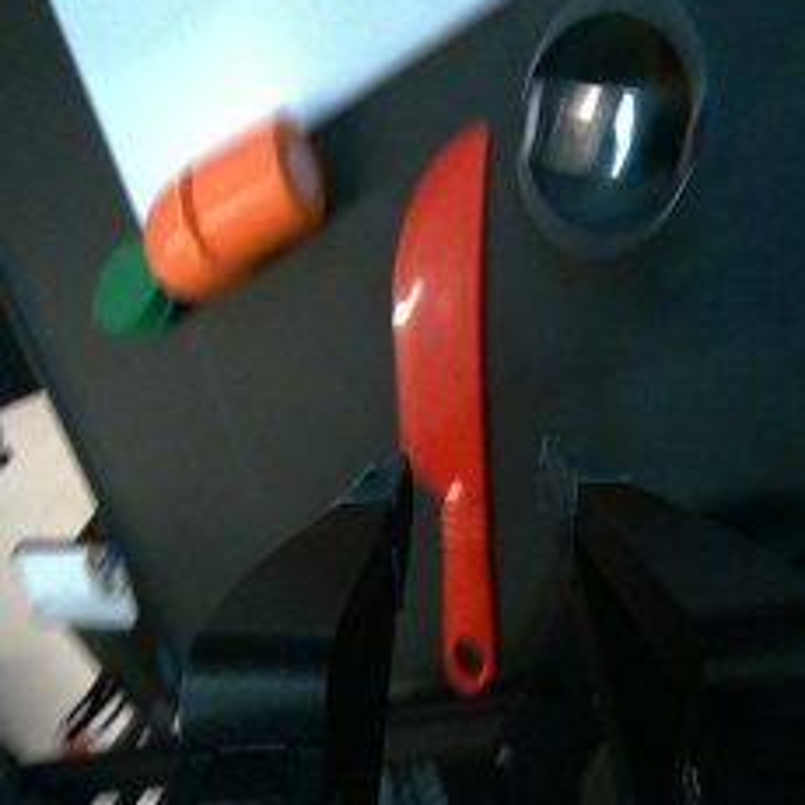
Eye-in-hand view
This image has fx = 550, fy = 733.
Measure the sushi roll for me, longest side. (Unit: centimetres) I don't see the sushi roll anywhere in the frame.
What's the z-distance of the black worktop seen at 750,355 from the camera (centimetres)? Close to 20.3cm.
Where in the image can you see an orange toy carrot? 232,208
